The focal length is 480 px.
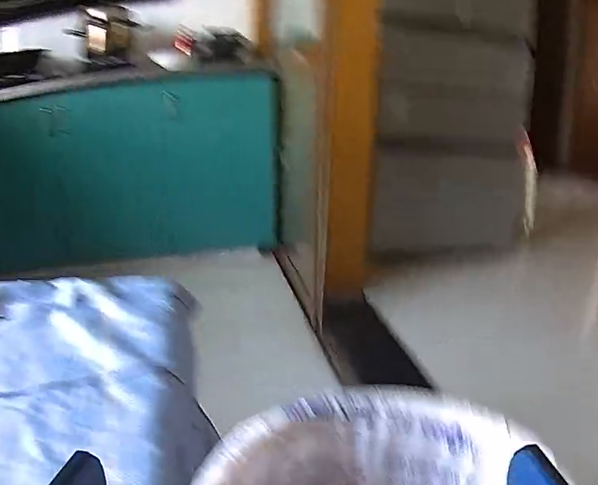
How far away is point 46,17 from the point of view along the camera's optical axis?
74.81 inches

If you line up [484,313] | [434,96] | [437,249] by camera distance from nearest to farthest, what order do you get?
[484,313]
[434,96]
[437,249]

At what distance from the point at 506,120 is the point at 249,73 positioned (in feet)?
3.505

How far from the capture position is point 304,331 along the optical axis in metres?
1.445

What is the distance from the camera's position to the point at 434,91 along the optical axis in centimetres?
176.9

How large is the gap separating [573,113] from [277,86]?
368.0 cm

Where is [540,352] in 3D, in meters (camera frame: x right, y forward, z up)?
(0.752, 1.339, -0.322)

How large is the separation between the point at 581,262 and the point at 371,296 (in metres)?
1.224

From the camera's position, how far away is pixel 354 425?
39.2 cm

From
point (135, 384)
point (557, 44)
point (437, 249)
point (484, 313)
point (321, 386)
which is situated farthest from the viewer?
point (557, 44)

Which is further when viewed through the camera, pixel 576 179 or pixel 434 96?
pixel 576 179

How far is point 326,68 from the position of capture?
1283 mm

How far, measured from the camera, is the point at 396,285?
1790 mm

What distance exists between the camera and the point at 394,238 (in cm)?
193.6

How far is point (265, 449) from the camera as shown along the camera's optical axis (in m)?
0.351

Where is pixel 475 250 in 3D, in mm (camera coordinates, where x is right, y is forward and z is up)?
(785, 2059, -21)

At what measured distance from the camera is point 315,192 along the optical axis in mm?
1449

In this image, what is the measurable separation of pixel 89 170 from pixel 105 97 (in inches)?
11.40

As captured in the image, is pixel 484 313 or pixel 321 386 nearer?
pixel 321 386

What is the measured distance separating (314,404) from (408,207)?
1603 millimetres

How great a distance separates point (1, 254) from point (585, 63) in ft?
16.215

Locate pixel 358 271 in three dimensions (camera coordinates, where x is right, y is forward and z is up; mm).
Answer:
(200, 1627, -95)

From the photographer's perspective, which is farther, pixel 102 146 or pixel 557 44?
pixel 557 44
